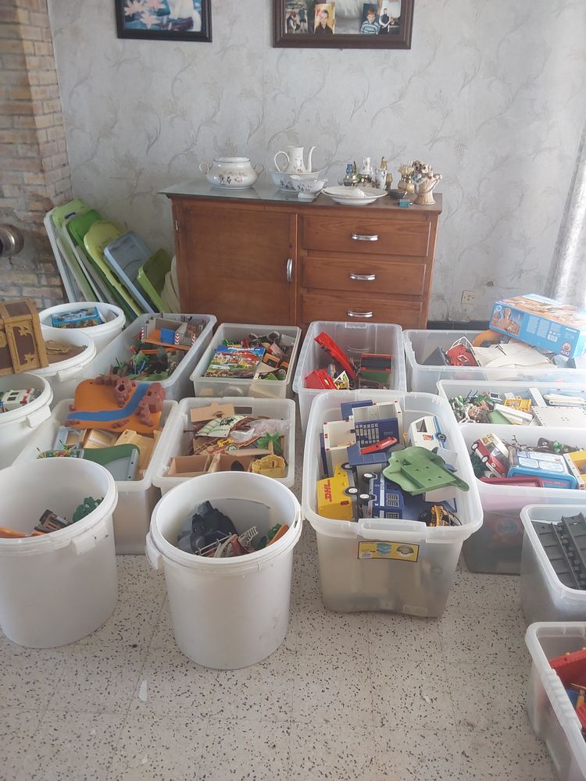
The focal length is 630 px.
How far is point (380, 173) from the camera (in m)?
3.219
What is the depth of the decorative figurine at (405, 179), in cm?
320.7
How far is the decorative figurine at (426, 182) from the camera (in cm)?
297.0
